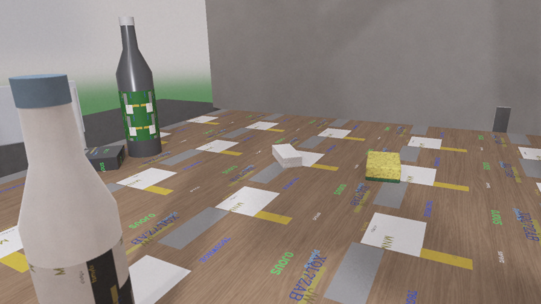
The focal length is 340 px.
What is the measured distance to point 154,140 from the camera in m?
0.79

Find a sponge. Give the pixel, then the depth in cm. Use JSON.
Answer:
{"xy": [383, 167], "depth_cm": 61.1}

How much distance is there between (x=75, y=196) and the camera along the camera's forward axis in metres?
0.22

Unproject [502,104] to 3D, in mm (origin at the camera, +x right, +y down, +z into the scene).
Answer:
(1548, -317, 2294)

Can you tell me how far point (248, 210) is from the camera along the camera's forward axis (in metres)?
0.53

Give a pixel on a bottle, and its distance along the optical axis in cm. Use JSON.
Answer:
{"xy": [66, 204], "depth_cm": 21.3}

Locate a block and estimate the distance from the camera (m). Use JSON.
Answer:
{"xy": [287, 155], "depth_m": 0.704}

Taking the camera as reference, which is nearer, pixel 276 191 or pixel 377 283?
pixel 377 283

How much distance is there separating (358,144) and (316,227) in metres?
0.41

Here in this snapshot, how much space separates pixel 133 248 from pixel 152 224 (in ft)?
0.20

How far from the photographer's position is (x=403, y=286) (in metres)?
0.36

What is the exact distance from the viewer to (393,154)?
677mm

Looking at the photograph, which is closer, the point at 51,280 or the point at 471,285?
the point at 51,280

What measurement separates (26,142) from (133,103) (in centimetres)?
56.2

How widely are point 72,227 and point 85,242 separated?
0.53 inches

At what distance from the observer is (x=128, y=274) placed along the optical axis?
0.861 feet

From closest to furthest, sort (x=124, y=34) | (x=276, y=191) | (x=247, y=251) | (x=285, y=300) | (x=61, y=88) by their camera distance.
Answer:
(x=61, y=88) < (x=285, y=300) < (x=247, y=251) < (x=276, y=191) < (x=124, y=34)

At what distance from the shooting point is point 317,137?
90.4 cm

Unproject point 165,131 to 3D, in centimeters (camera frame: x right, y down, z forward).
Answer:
(-30.8, -5.9, 100.2)

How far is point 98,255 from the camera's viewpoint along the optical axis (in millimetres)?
227
